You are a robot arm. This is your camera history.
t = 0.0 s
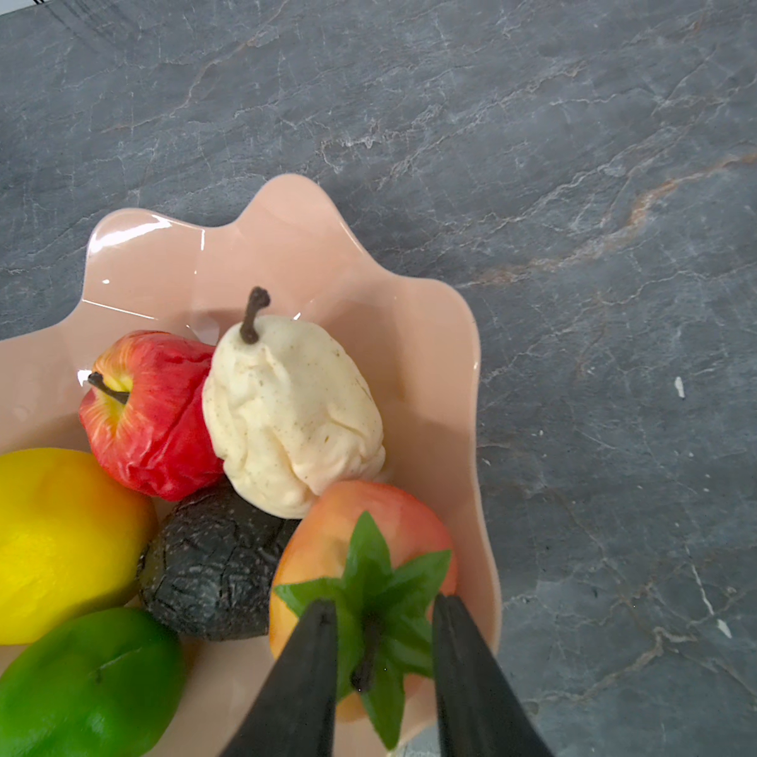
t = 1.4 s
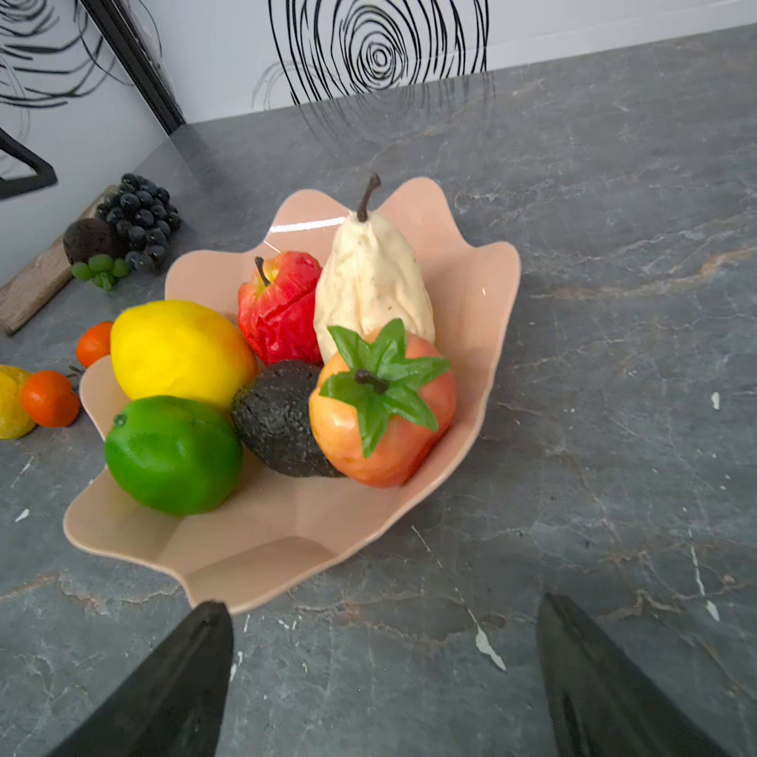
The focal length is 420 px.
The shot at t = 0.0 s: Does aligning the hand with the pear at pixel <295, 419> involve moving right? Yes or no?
No
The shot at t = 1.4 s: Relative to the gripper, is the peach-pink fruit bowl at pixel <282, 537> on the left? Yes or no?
Yes
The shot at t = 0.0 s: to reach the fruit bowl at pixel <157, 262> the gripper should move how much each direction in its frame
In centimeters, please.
11.0 to the left, 3.9 up, 15.5 forward
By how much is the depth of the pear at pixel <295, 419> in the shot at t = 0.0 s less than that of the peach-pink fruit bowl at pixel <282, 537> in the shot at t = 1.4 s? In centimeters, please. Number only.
7.4
